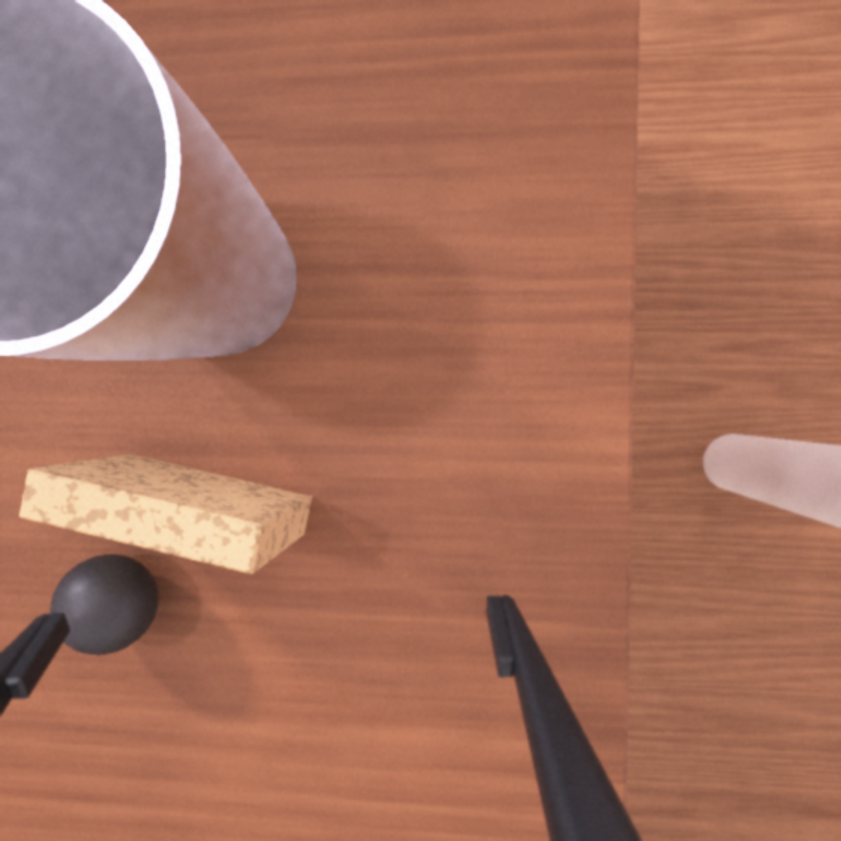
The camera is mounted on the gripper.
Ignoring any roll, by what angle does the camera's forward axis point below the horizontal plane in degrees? Around 85 degrees
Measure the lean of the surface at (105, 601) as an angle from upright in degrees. Around 54 degrees
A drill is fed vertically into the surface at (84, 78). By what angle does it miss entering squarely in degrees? Around 86 degrees
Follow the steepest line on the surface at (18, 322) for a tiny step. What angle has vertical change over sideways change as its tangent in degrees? Around 86 degrees
